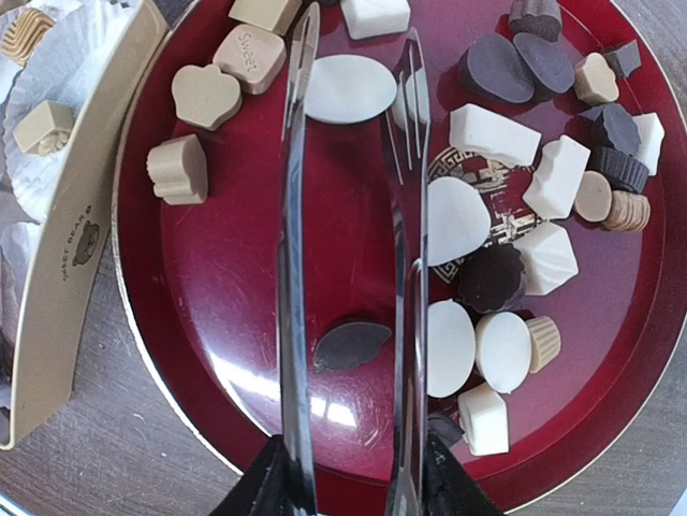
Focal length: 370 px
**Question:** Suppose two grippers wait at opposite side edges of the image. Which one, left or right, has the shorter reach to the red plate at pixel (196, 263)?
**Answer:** left

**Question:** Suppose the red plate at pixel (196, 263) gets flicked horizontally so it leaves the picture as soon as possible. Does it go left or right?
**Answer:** left

